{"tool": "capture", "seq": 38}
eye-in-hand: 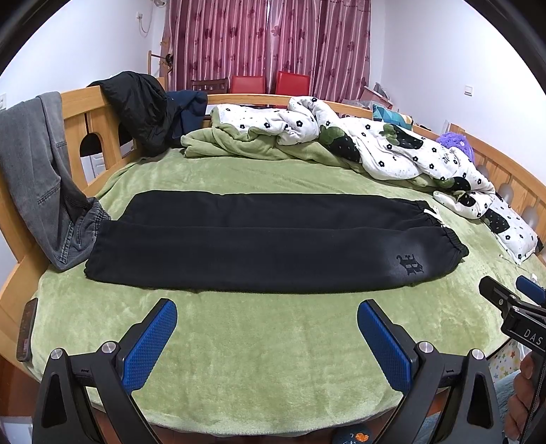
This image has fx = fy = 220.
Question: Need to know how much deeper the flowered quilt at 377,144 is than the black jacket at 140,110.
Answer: 172 mm

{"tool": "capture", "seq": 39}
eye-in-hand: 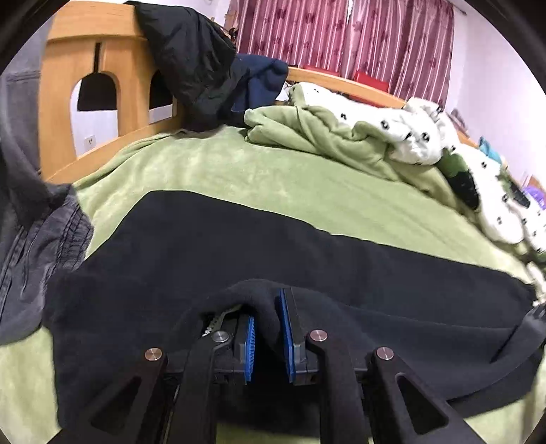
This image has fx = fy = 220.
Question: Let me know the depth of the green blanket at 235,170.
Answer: 417 mm

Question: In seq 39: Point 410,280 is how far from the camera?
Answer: 233 mm

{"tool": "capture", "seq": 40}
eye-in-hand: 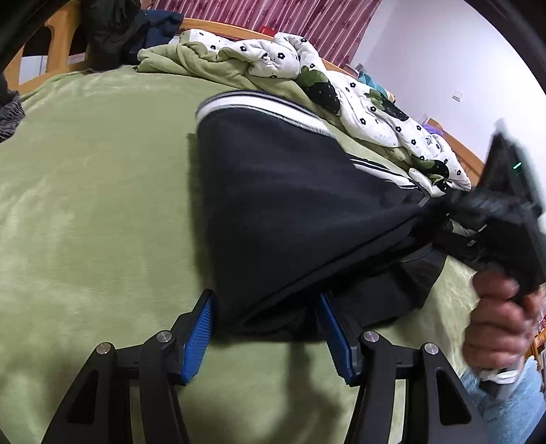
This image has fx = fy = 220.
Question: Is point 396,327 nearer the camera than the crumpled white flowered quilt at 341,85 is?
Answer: yep

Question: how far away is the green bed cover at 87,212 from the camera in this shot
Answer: 114 mm

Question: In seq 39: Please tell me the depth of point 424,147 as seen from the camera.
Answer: 455 mm

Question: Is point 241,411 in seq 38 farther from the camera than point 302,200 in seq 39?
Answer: nope

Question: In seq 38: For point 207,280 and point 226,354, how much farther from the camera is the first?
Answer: 93 mm

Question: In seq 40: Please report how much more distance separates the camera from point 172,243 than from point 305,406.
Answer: 44 mm

